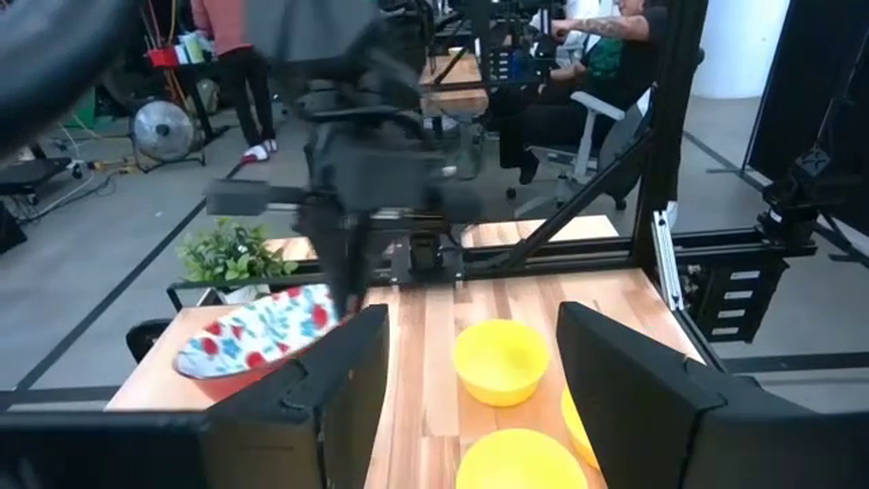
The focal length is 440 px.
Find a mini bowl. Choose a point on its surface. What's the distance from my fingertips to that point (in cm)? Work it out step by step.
Where the fingertips would meet: pixel (478, 325), depth ~ 11.0 cm
Mini bowl: pixel (498, 351), depth ~ 58.7 cm
Forward = object depth - fingertip depth = 58.7 - 11.0 = 47.7 cm
Right of the fingertips ~ 7.2 cm
Down from the fingertips ~ 11.8 cm
Straight-line distance = sqrt(forward**2 + right**2 + down**2) = sqrt(47.7**2 + 7.2**2 + 11.8**2) = 49.7 cm
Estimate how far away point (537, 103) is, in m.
2.022
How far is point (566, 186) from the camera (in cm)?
254.7
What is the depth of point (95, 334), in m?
2.012
